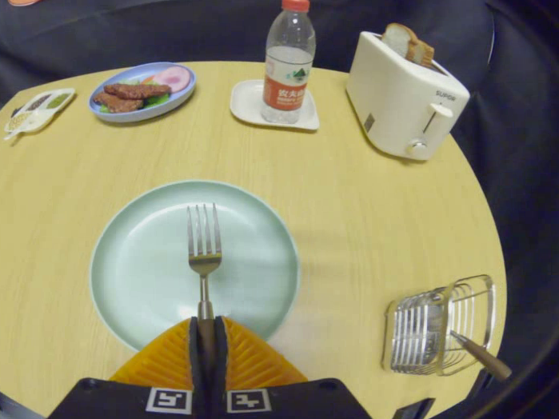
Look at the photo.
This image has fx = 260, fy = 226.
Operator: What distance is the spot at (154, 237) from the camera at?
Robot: Approx. 251 mm
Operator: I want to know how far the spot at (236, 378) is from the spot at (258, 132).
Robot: Approx. 362 mm
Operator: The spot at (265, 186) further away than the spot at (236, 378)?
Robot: Yes
